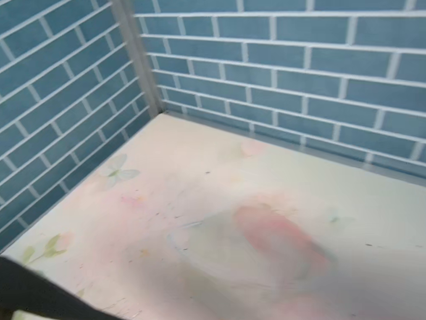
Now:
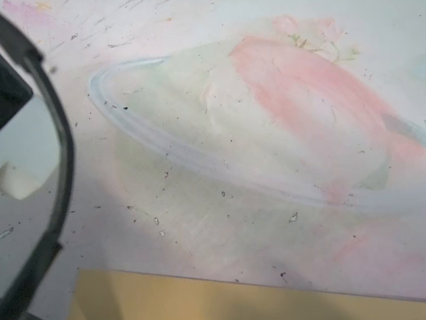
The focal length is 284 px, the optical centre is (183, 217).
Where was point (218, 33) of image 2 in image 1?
[226, 205]
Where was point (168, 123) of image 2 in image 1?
[205, 255]
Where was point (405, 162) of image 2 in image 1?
[317, 265]
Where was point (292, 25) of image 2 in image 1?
[263, 197]
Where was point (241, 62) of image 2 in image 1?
[238, 220]
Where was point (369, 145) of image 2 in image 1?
[300, 258]
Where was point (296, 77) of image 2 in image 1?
[265, 225]
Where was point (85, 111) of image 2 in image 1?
[166, 252]
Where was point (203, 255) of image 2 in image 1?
[225, 316]
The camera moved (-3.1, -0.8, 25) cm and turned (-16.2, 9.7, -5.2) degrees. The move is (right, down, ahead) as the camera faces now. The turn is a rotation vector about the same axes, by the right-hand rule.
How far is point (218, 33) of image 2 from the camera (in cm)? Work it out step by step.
Match in image 1: (226, 205)
Lens distortion: small, but non-square pixels can throw off triangulation
Depth by eye ≈ 26.0 cm
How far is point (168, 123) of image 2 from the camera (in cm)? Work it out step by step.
Match in image 1: (205, 255)
Lens distortion: small, but non-square pixels can throw off triangulation
Depth by eye ≈ 22.1 cm
